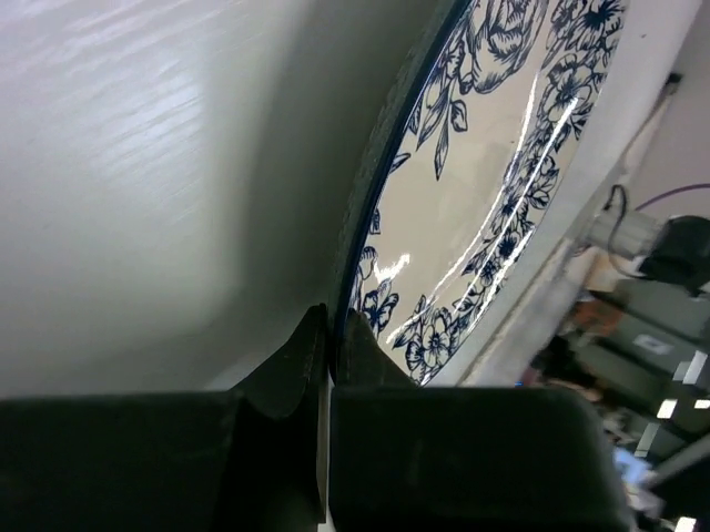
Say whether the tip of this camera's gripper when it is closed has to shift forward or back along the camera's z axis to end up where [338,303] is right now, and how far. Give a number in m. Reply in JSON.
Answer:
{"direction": "back", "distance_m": 0.028}

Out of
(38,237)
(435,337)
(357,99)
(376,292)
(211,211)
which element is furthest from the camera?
(435,337)

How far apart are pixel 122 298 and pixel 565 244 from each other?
0.500 m

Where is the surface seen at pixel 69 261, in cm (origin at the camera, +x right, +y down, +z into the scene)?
(-5.6, -0.1, 8.3)

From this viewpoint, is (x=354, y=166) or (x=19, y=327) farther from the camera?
(x=354, y=166)

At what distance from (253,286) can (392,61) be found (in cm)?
7.9

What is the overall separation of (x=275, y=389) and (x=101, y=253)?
0.045 metres

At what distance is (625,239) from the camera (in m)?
0.577

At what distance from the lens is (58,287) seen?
0.276ft

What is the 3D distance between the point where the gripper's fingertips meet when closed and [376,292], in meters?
0.031

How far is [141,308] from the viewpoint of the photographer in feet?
0.331

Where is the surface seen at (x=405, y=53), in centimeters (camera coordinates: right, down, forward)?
(1.4, -6.5, 13.3)

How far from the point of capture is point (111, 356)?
0.330 feet

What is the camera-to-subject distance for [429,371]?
236 mm

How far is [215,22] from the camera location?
0.277ft

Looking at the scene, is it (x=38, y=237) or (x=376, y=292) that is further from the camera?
(x=376, y=292)

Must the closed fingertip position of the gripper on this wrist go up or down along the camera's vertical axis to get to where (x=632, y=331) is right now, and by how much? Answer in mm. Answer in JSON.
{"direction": "down", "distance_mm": 103}

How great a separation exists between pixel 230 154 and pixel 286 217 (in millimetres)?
28

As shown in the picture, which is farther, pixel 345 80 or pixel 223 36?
pixel 345 80

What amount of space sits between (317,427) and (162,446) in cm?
6.4

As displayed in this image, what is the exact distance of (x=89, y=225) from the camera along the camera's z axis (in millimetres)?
83

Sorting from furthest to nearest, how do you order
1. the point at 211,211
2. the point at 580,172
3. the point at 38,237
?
the point at 580,172, the point at 211,211, the point at 38,237

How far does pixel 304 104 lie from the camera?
11.1 cm

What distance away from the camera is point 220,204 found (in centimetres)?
10.5

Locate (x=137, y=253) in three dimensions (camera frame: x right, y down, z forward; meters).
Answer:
(-0.048, -0.003, 0.094)

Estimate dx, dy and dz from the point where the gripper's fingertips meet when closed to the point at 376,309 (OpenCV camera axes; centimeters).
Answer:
(1.4, -0.1, 3.1)

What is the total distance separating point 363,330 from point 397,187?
0.060 meters
